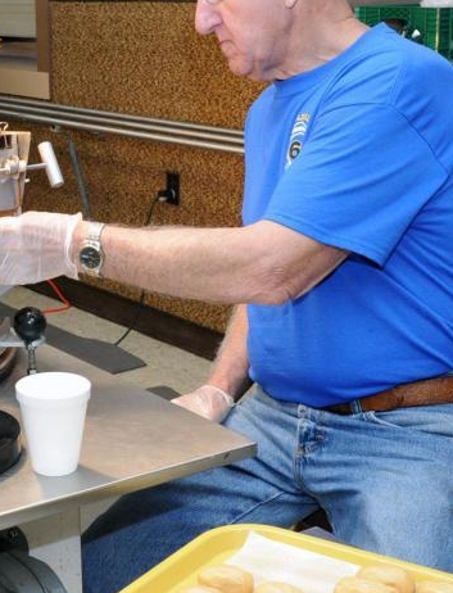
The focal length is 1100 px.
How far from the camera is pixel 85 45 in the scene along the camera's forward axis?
4291 millimetres

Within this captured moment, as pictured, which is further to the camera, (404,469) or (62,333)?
(62,333)

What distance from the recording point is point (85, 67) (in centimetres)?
432

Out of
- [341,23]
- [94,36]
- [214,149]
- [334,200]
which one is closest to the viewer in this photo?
[334,200]

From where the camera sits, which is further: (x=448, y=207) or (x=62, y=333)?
(x=62, y=333)

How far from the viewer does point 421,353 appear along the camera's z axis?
164cm

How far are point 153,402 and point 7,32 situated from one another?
449 centimetres

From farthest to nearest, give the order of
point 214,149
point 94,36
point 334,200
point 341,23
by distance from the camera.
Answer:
point 94,36, point 214,149, point 341,23, point 334,200

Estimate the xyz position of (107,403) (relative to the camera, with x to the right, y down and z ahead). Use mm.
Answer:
(-170, 153, 1565)

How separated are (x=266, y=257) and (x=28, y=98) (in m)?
3.40

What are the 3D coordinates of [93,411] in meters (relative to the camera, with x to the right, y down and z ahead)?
(-0.19, 0.16, 1.53)

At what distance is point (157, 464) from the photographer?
136cm

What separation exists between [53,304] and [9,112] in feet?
2.74

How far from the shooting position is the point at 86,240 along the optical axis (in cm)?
153

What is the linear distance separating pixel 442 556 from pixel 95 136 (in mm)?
3202

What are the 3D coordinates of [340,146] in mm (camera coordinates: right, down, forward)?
(155, -204, 1514)

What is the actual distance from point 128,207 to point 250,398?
8.31 feet

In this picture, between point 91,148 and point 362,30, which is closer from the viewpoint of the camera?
point 362,30

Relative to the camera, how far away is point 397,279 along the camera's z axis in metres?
1.62

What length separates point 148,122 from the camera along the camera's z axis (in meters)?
3.91

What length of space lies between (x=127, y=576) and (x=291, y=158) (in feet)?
2.26

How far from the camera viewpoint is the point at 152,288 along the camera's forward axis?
5.09 feet

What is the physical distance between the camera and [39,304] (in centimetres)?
474
